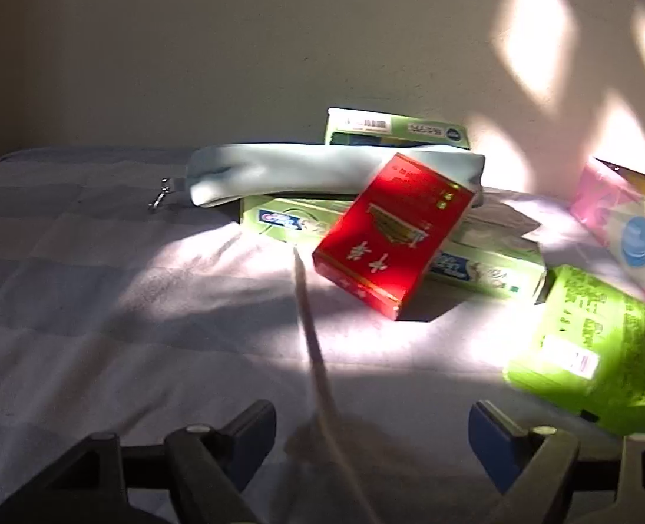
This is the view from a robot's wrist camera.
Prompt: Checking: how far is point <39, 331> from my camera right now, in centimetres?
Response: The depth is 19.7 centimetres.

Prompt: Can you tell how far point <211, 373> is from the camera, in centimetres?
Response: Close to 19.1 centimetres.

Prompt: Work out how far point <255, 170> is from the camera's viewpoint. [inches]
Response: Around 10.8 inches.

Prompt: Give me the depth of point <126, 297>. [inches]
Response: Close to 9.0 inches.

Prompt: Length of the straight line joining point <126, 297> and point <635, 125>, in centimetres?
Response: That's roughly 56.4 centimetres.

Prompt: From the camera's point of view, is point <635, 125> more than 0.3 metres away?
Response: yes

